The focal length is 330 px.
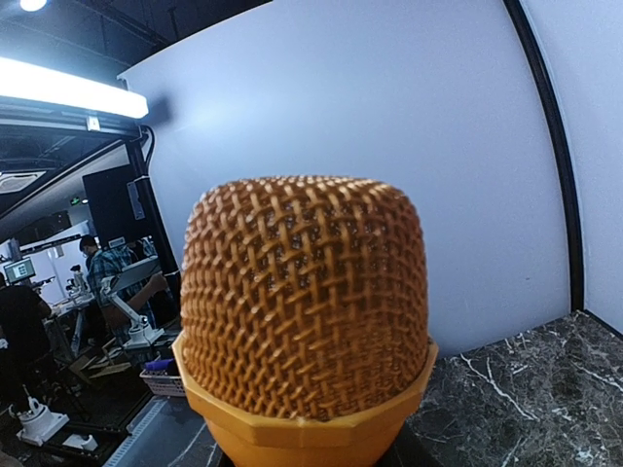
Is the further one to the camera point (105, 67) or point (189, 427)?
point (105, 67)

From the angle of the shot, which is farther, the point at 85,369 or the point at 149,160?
the point at 85,369

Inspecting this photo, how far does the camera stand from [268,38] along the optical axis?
0.68 m

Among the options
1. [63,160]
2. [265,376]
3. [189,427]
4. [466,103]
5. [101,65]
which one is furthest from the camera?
[63,160]

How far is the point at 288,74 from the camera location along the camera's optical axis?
0.69m

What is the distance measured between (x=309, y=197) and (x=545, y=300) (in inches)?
35.85

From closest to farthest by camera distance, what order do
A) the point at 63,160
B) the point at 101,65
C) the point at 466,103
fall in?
1. the point at 466,103
2. the point at 101,65
3. the point at 63,160

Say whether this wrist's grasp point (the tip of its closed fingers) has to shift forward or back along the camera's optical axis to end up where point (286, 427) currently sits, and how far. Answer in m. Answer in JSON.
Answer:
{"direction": "back", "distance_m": 0.036}

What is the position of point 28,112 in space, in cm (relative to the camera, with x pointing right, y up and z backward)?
(-44.3, 19.8, -38.8)

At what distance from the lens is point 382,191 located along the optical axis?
0.07 m

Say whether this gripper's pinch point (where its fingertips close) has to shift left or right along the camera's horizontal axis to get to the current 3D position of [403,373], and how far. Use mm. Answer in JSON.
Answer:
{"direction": "right", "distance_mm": 21}

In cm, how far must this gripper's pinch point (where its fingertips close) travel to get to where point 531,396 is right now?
61.9

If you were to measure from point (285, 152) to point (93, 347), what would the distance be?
3.43 meters

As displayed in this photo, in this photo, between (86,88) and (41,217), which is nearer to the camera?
(86,88)

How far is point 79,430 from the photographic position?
70.3 cm

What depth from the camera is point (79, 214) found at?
3.78 m

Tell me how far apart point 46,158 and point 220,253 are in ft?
15.32

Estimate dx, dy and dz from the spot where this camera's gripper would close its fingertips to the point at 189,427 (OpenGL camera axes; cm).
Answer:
(-28.0, -42.5, -60.5)

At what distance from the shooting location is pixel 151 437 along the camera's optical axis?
67.7 cm

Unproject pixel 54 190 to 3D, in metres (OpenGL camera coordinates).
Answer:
(-3.316, 0.594, -3.602)

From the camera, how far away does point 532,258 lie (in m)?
0.69

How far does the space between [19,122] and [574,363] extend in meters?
1.11

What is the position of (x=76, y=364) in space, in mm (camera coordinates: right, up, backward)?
(-2218, -1274, -2588)

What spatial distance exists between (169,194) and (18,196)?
417.2 centimetres

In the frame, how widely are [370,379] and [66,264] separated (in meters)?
4.54

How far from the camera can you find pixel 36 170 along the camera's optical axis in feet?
10.69

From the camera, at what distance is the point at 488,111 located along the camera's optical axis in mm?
643
